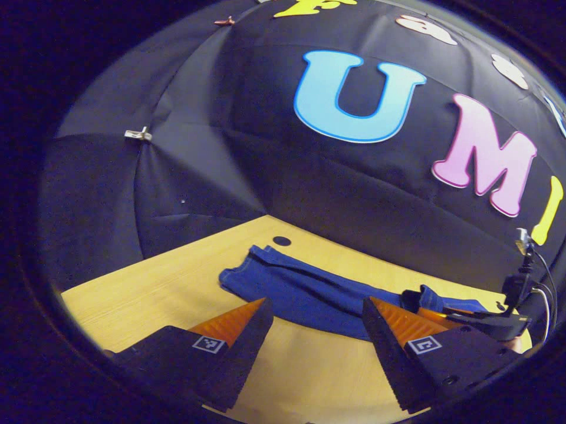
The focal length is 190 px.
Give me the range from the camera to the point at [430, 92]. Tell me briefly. Along the camera's viewing axis, the point at [430, 92] is 11.0 inches out.
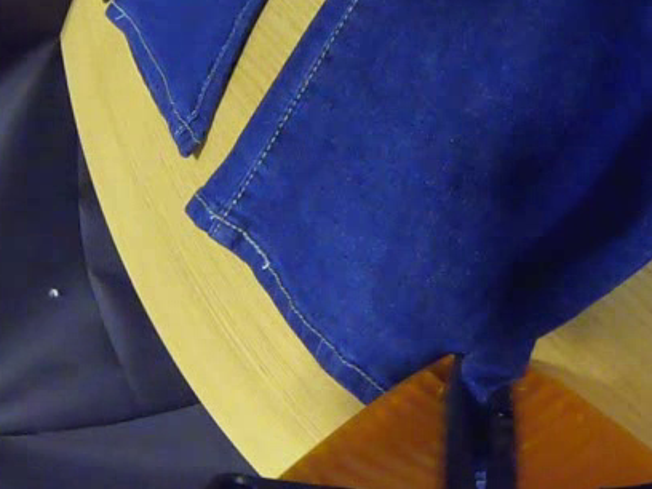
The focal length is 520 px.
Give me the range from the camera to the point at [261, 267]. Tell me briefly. Along the camera's viewing axis, the point at [261, 267] is 8.7 inches out.
